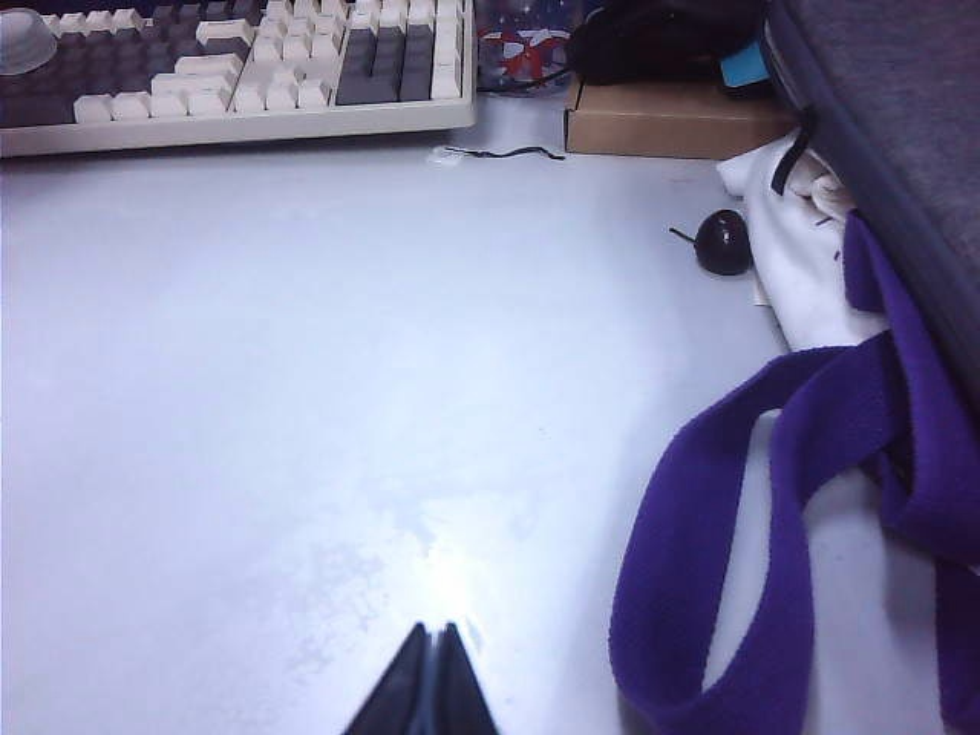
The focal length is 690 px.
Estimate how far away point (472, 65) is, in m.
0.439
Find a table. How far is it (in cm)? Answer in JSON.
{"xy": [230, 383], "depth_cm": 30.4}
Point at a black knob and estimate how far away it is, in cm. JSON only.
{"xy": [721, 242], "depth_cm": 33.4}
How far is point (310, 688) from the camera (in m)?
0.213
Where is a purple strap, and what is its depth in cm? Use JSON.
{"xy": [789, 529], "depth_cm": 20.0}
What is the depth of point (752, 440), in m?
0.269
